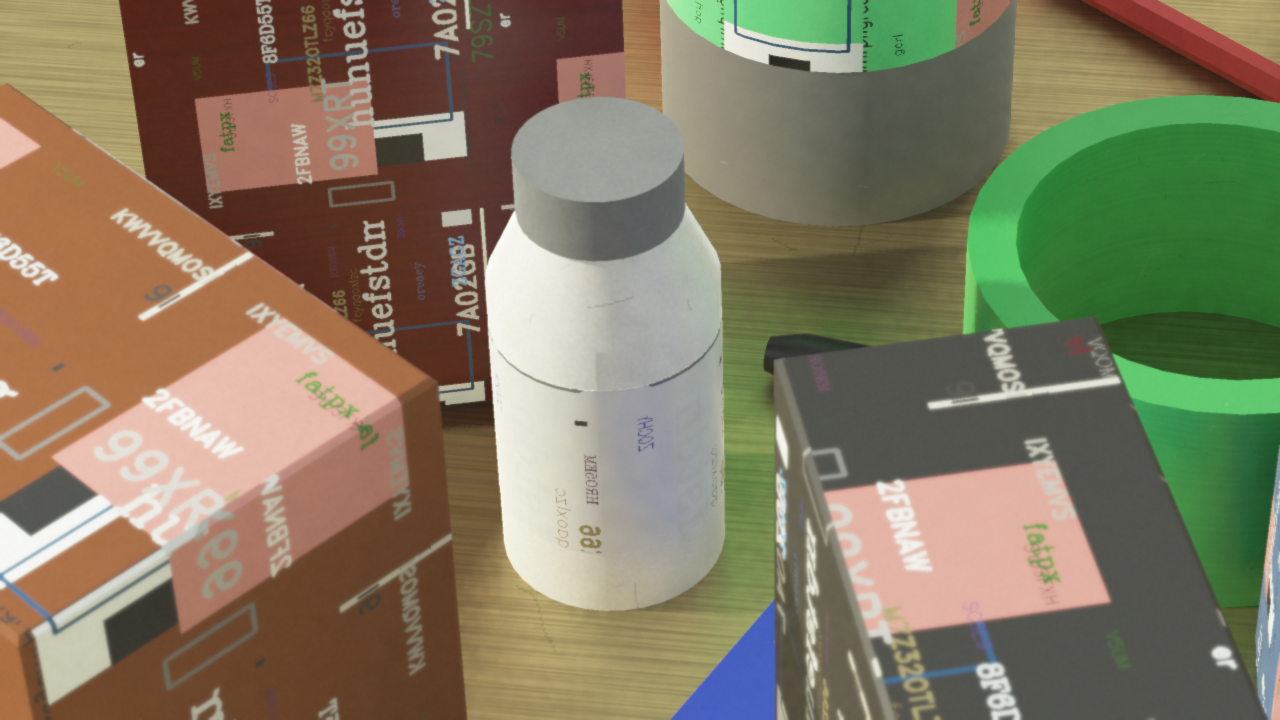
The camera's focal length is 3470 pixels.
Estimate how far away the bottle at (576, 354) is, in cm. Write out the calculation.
True size ≈ 4.2 cm
Endpoints: (490, 357), (722, 350)
Size in the image = √((722 − 490)² + (357 − 350)²) = 232 px
Distance from the camera = focal length × true size / size in the image = 3470 × 4.2 / 232 = 62.8 cm
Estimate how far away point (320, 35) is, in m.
0.629
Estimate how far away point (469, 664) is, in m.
0.637
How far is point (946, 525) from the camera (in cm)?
39.0
